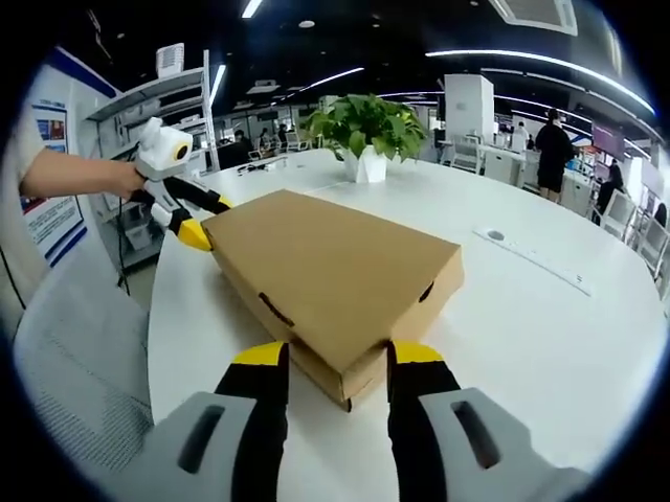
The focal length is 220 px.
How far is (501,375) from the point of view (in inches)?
5.47

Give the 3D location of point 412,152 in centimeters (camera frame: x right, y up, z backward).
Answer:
(22.8, 28.1, -57.9)

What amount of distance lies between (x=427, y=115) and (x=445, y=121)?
58.1cm

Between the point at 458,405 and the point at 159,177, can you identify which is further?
the point at 159,177

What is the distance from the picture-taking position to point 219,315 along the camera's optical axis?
24.3 cm

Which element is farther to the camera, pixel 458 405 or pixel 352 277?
pixel 352 277

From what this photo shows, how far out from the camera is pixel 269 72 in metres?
3.83

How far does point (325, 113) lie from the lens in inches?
23.70

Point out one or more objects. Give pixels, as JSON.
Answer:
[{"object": "bare forearm", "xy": [68, 173]}]

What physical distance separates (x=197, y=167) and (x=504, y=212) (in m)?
2.41

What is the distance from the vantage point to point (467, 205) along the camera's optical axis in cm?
49.8

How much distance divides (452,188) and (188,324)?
2.477 feet

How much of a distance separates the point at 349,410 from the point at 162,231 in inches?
106.28

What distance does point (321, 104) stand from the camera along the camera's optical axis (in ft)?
17.85

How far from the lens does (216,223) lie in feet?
0.84

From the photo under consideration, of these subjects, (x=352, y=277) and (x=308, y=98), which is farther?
(x=308, y=98)

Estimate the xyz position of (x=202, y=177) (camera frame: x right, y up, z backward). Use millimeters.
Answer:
(-946, 499, -1308)

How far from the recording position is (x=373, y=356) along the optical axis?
0.10 m
